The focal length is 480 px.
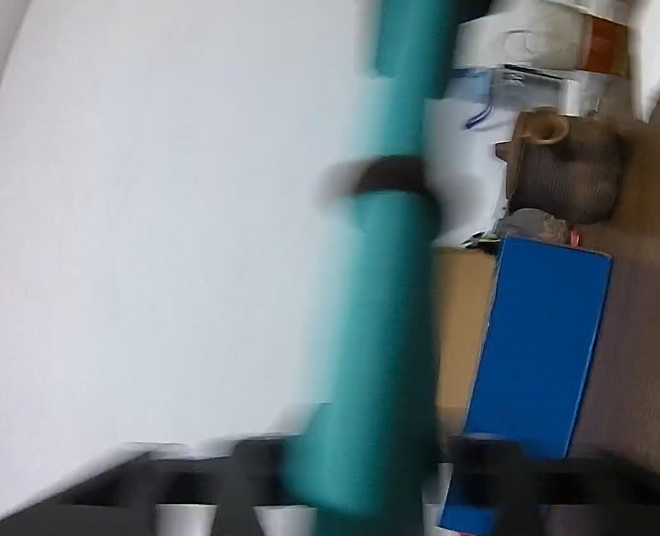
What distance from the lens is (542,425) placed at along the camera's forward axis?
1.504ft

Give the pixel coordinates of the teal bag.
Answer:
(393, 275)

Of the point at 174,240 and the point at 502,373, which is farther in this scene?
the point at 174,240

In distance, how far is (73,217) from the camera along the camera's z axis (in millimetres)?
1197

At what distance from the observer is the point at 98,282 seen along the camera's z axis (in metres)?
1.176

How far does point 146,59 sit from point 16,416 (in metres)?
1.272

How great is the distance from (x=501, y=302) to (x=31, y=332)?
140.7 cm

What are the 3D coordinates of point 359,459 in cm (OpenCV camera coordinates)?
(0.6, 4.0, 9.4)

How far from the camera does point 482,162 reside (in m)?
0.862

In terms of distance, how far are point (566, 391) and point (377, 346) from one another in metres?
0.442

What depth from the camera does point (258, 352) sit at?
1.015m

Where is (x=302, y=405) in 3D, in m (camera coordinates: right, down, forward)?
(-0.060, 0.288, 0.979)

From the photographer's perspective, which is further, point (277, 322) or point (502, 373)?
point (277, 322)

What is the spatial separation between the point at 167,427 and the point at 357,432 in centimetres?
115.6

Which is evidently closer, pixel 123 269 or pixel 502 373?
pixel 502 373

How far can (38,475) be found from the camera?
4.485 feet

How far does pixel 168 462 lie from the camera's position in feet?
0.297

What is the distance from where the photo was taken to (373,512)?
9.0cm
